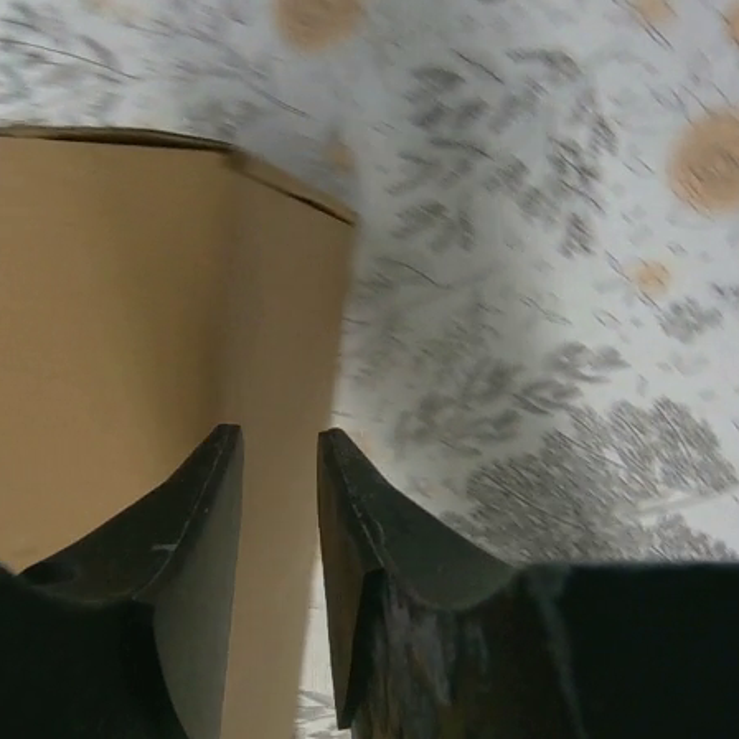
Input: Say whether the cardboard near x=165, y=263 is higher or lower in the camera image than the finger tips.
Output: higher
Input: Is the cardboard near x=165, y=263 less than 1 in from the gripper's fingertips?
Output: no
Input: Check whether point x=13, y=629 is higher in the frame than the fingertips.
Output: no
